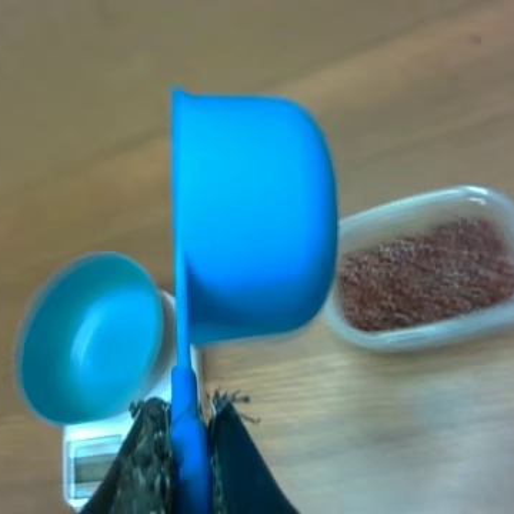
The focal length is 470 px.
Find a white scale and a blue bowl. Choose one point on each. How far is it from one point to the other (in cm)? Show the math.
White scale: at (94, 437), depth ~ 47.7 cm
Blue bowl: at (90, 327), depth ~ 51.4 cm
Offset across the image ~ 10.9 cm
Depth offset = 51.4 - 47.7 = 3.7 cm
Total distance = sqrt(offset across the image**2 + depth offset**2) = sqrt(10.9**2 + 3.7**2) = 11.5 cm
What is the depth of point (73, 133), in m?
0.667
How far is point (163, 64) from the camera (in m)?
0.582
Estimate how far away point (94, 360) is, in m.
0.505
